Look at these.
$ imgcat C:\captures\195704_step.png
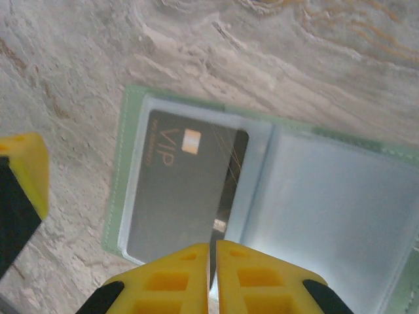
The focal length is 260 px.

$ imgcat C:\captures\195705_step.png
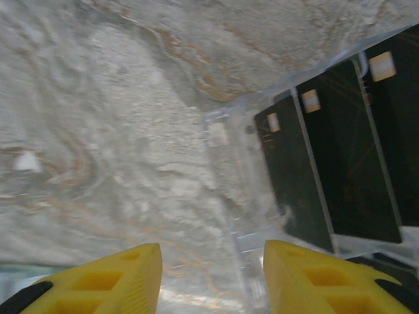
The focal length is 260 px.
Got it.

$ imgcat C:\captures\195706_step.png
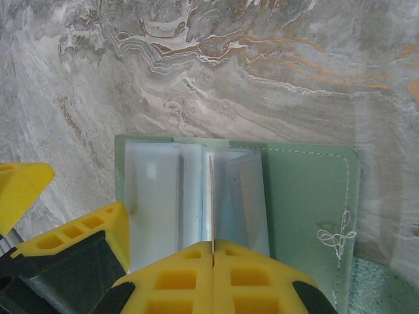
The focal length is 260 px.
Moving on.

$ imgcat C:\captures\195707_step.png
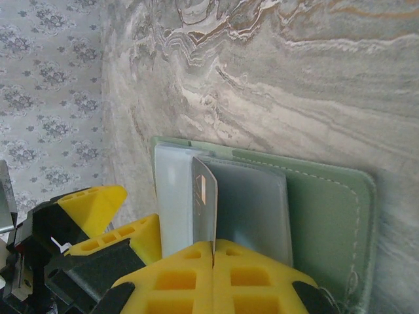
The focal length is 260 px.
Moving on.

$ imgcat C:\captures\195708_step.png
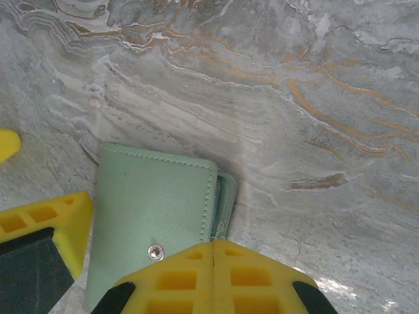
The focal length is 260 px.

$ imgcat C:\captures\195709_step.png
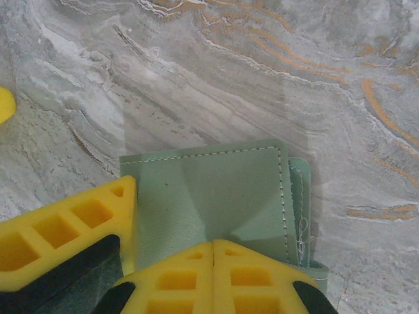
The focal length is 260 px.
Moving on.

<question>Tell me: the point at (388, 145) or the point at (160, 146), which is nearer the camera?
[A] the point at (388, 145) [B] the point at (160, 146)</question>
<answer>A</answer>
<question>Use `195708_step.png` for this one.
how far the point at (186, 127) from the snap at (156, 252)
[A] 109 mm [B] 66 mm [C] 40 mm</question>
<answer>B</answer>
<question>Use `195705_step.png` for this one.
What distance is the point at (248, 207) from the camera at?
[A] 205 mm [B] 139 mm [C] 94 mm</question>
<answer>A</answer>
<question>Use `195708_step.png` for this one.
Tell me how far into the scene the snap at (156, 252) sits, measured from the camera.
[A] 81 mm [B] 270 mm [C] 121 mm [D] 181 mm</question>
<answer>C</answer>
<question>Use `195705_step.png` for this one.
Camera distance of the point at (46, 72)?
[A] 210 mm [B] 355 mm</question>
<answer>A</answer>
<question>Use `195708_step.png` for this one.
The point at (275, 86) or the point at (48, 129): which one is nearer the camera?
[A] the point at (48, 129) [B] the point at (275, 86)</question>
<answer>B</answer>
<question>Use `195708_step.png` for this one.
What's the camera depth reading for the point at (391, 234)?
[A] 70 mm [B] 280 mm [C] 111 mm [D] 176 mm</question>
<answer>C</answer>
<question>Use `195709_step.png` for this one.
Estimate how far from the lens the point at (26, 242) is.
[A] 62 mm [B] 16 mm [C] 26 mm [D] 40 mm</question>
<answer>A</answer>
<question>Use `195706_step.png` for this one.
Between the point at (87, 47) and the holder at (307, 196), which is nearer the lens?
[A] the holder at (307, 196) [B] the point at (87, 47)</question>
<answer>A</answer>
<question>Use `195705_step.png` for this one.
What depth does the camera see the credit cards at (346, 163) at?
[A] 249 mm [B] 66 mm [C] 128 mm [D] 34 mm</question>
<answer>C</answer>
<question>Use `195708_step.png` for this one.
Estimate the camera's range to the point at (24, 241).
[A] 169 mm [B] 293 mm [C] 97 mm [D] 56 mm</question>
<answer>C</answer>
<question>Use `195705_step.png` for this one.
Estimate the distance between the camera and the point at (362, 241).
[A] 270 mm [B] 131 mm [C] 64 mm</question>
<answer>B</answer>
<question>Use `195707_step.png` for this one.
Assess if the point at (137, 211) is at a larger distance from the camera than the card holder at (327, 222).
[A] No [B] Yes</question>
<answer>B</answer>
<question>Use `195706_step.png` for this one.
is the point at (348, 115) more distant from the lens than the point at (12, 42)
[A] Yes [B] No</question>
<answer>B</answer>
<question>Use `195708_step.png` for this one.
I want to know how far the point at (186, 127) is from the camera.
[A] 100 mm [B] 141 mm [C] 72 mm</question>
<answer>B</answer>
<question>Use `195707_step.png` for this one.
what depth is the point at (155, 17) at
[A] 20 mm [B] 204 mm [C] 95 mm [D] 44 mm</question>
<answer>B</answer>
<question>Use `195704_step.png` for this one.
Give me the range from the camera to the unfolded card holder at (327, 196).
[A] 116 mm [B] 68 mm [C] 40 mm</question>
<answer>A</answer>
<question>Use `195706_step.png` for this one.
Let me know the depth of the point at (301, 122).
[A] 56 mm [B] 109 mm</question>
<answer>B</answer>
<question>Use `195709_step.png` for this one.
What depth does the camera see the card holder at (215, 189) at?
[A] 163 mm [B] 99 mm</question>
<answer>B</answer>
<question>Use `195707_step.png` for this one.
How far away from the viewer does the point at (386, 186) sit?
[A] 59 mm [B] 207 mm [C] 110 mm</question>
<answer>A</answer>
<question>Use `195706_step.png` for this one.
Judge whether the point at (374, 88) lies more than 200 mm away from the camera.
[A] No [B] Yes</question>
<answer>A</answer>
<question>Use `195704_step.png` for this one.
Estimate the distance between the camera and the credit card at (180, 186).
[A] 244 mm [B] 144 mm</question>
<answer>B</answer>
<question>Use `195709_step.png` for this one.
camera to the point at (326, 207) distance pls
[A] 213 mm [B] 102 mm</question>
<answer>B</answer>
